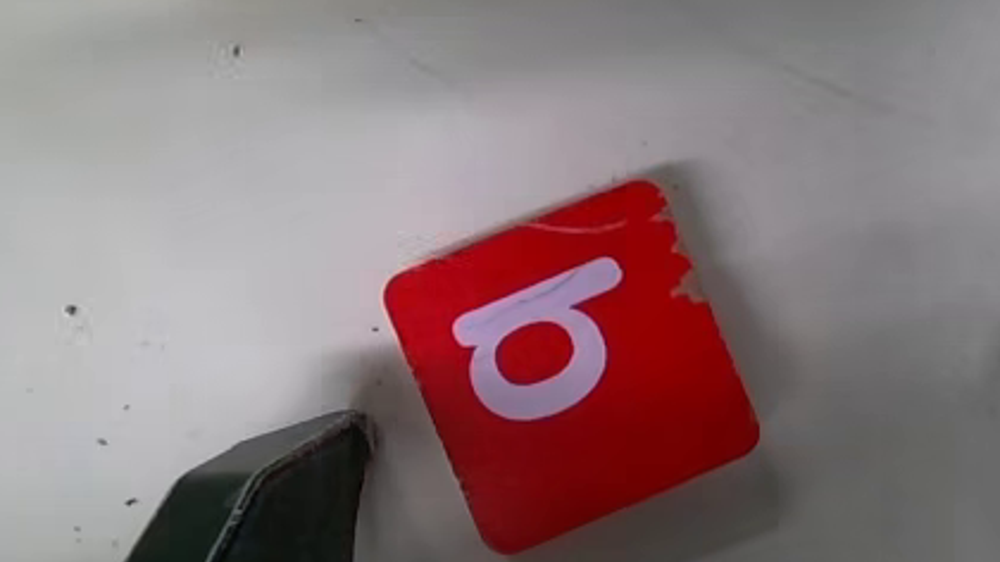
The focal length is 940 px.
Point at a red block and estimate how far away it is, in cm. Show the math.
Position in the image: (565, 348)
Opposite edges: (514, 226), (630, 503)
Apparent span = √((630 − 514)² + (503 − 226)²) = 300 px
True span ≈ 3.2 cm
Distance from the camera = focal length × true span ÷ apparent span = 940 × 3.2 ÷ 300 = 10.0 cm
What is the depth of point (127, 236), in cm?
10.5
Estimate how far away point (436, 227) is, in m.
0.107
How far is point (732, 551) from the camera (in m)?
0.108
